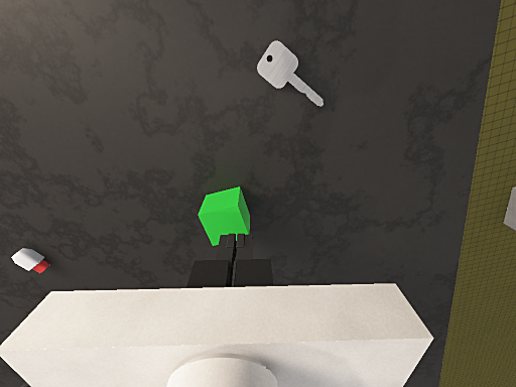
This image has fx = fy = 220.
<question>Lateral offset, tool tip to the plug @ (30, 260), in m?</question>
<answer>0.209 m to the left, more or less.</answer>
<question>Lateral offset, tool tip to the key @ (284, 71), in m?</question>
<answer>0.035 m to the right, more or less.</answer>
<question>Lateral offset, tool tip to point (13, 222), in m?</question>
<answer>0.215 m to the left, more or less.</answer>
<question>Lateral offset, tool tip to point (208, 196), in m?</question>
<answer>0.027 m to the left, more or less.</answer>
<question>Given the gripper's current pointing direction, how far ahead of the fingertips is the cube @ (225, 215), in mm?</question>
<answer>Still 12 mm.</answer>
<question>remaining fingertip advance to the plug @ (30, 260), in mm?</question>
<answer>Roughly 36 mm.</answer>
